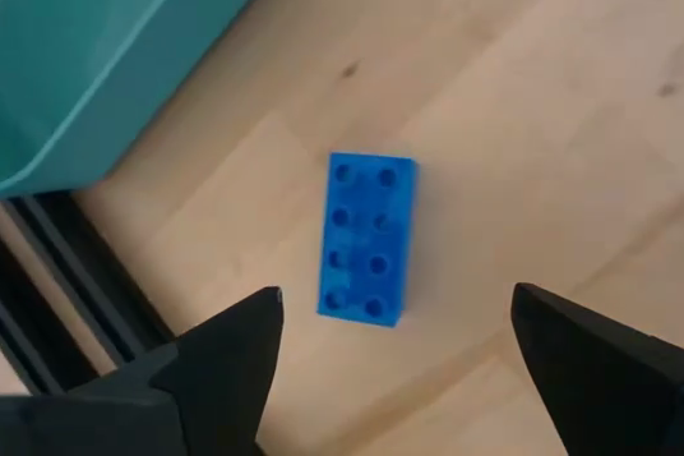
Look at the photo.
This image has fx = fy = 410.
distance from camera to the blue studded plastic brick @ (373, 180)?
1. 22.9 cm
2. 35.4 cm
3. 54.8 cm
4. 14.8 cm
4.
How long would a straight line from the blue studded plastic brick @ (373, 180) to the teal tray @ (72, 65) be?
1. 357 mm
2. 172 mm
2.
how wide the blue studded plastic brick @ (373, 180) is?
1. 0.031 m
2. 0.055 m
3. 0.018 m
1.
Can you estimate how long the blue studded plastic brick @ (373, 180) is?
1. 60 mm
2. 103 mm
1.
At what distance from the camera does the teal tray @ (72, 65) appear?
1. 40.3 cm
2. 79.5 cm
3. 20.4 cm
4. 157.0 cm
3.
